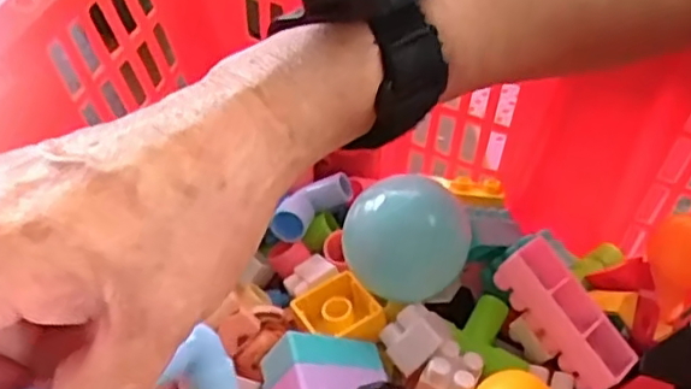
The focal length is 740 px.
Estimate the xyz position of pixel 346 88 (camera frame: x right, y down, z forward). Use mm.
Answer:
(0, -31, 220)

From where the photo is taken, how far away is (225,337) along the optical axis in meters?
0.351

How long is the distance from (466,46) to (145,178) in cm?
10.9

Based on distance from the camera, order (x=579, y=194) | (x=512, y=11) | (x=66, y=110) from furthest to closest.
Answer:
(x=579, y=194)
(x=66, y=110)
(x=512, y=11)

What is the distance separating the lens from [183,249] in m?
0.199

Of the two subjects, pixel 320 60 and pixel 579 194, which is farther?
pixel 579 194

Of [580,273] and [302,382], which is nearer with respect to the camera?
[302,382]

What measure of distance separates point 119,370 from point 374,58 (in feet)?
0.366

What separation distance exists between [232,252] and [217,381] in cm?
7.5

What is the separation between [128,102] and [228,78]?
16.1 cm

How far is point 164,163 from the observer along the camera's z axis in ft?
0.664

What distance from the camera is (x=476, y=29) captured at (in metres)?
0.239

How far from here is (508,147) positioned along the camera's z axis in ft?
1.240

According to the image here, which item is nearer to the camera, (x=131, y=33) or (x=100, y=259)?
(x=100, y=259)

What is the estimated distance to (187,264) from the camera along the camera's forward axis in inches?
7.86

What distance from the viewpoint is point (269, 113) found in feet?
0.707

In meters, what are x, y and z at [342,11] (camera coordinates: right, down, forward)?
(-0.001, -0.055, 0.223)

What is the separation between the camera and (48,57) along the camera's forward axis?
316 millimetres

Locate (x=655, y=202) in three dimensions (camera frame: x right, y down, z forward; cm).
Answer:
(15.8, 0.4, 36.5)

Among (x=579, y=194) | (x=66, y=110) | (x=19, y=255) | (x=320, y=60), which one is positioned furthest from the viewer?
(x=579, y=194)

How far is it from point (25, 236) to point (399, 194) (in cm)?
17.8

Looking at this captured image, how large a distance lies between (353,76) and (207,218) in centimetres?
5.9

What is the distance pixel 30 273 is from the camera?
0.185m
